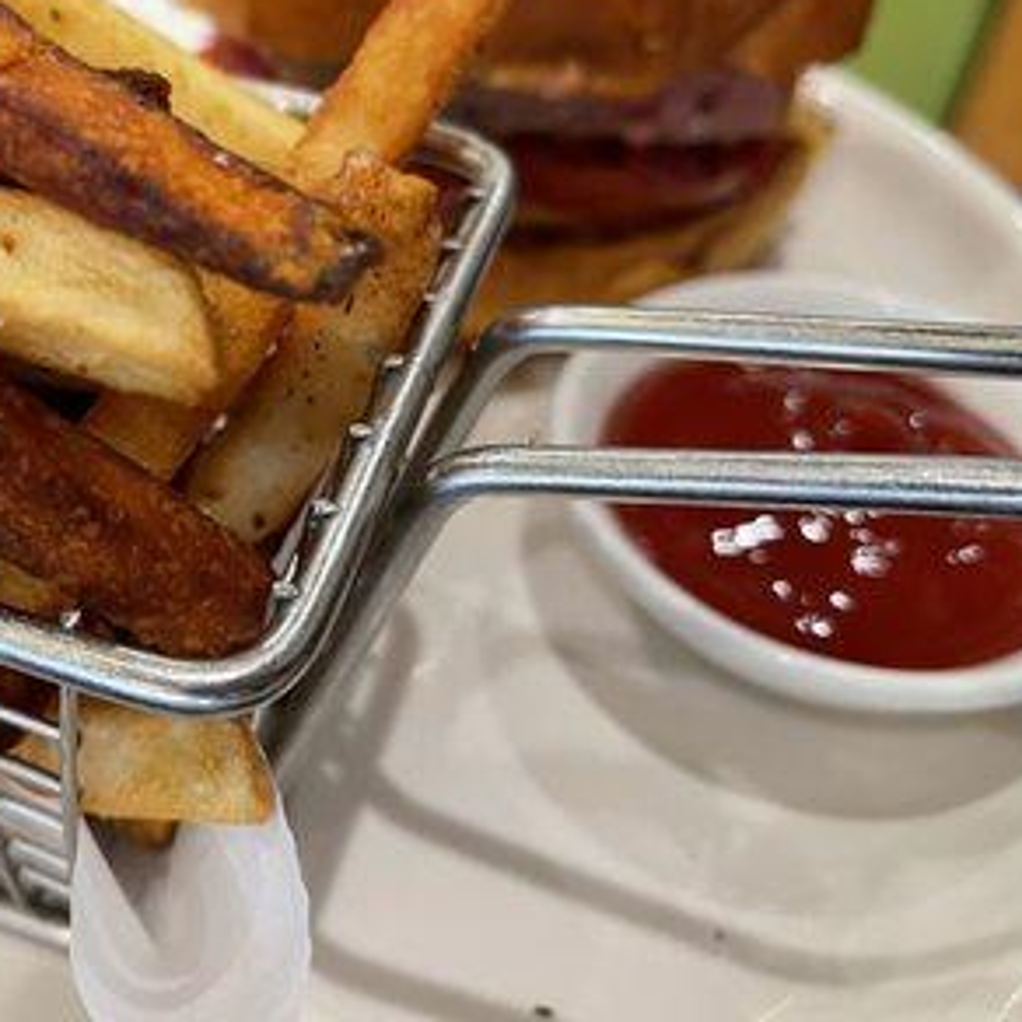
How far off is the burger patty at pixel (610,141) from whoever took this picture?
About 396 millimeters.

